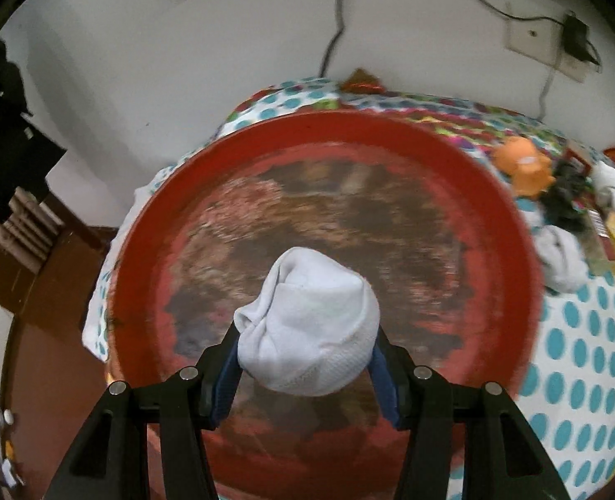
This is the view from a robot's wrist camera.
Input: What's the distance to the point at column 288, row 295 from the camera position in meters?
Output: 0.090
Input: What's the distance to the point at column 317, row 348 from the camera position in meters?
Output: 0.083
Input: What's the distance to the point at column 436, row 64 from the camera position in meters?
Output: 0.269
